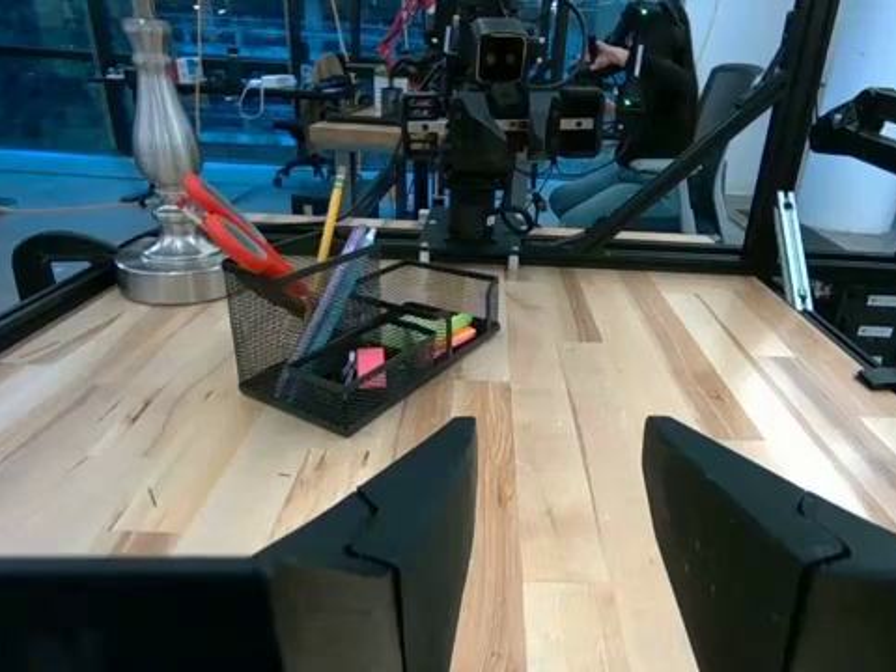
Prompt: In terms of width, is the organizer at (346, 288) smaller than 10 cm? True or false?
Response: false

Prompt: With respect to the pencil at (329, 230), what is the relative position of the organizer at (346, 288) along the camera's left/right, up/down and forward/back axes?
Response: right by 2.4 cm, down by 4.9 cm, back by 3.8 cm

